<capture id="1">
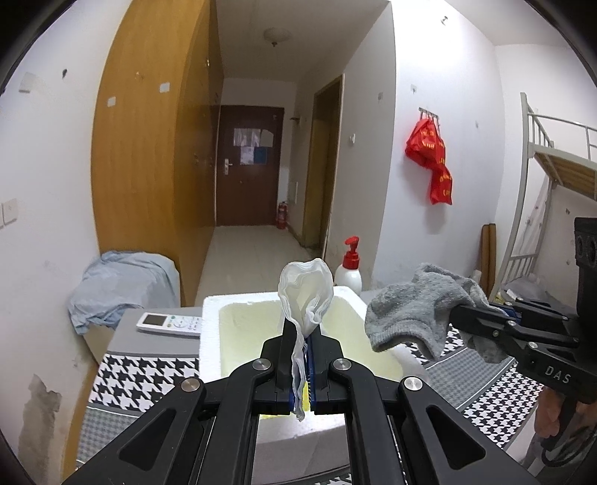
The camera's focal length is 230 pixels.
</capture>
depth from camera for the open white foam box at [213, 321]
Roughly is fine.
207mm
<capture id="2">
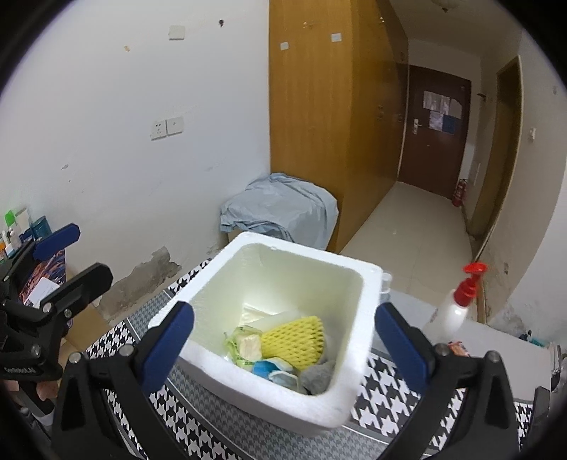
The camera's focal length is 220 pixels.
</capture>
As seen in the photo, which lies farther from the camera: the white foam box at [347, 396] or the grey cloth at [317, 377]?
The grey cloth
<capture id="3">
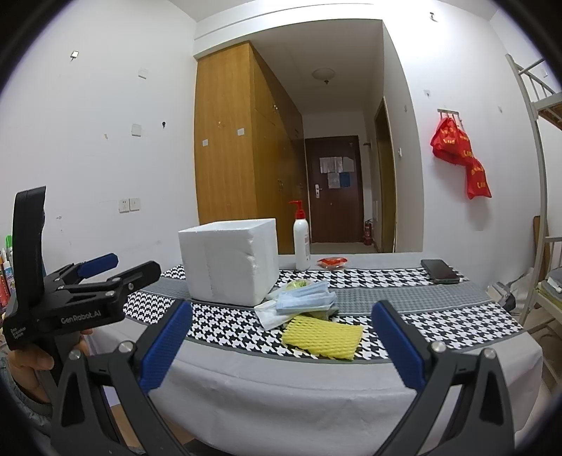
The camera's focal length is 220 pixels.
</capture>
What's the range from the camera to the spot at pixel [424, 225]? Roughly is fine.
1264mm
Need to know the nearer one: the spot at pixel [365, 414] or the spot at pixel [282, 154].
The spot at pixel [365, 414]
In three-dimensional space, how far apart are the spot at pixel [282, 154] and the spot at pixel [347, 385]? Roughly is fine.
2541mm
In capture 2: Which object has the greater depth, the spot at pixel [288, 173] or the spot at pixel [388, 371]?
The spot at pixel [288, 173]
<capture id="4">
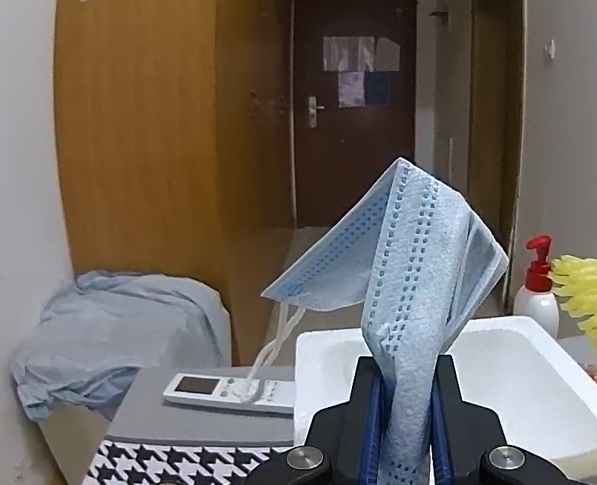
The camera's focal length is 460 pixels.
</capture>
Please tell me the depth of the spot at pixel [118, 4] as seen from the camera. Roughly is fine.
1249mm
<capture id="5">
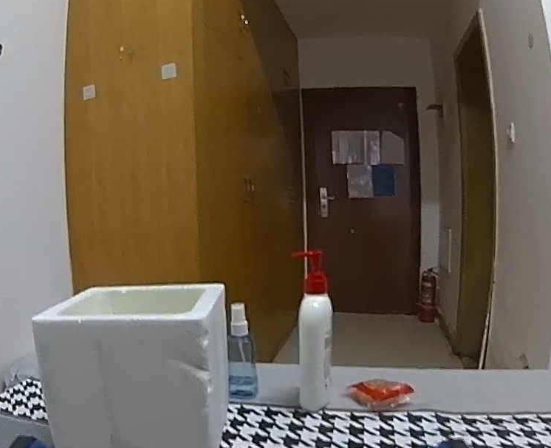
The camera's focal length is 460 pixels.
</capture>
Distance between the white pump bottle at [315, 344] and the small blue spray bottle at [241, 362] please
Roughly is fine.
116mm
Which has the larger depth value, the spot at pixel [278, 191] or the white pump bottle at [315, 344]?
The spot at pixel [278, 191]
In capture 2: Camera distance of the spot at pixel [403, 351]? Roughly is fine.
73mm
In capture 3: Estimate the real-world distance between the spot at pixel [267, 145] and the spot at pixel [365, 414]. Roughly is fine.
2074mm
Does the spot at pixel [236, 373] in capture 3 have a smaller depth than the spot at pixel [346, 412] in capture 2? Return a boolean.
False
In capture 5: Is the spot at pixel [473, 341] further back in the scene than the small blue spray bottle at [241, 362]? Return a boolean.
True
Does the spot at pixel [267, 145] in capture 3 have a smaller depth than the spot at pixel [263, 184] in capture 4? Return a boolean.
True
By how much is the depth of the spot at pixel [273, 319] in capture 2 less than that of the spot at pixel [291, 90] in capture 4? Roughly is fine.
3432mm
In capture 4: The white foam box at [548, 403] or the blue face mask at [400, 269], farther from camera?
The white foam box
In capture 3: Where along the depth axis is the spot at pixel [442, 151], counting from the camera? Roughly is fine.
1056mm
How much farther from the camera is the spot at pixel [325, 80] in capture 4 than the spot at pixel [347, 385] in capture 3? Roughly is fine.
3471mm
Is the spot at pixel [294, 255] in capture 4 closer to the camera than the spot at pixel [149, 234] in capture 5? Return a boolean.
False
